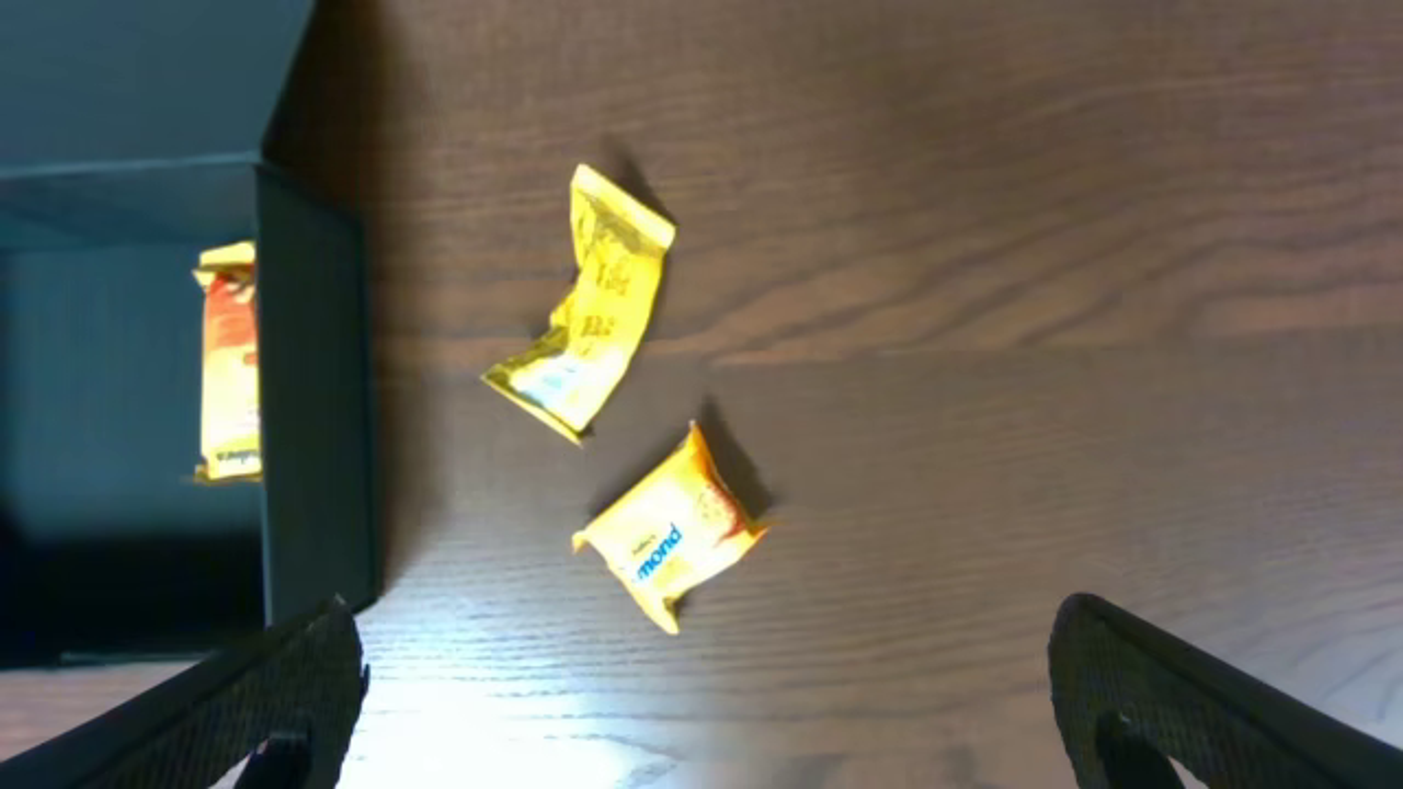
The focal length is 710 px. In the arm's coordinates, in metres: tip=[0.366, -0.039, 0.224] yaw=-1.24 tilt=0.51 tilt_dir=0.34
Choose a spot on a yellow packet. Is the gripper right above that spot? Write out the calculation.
Yellow packet: pixel (557, 380)
Where the gripper would land: (700, 512)
Gap right in the image ~ -0.060 m
Gap up in the image ~ 0.056 m
Image right, in the arm's axes = (cos(yaw), sin(yaw)) = (cos(-1.24), sin(-1.24)) = (0.325, -0.946)
Image up, in the arm's axes = (-sin(yaw), cos(yaw)) = (0.946, 0.325)
Move = gap right * image right + gap up * image up = -0.060 * (0.325, -0.946) + 0.056 * (0.946, 0.325) = (0.033, 0.075) m
Goal = tip + move = (0.366, -0.039) + (0.033, 0.075) = (0.399, 0.036) m
Length of the move = sqrt(0.033**2 + 0.075**2) = 0.082 m
Lined up (within 0.02 m)? 0.082 >= 0.02, so no
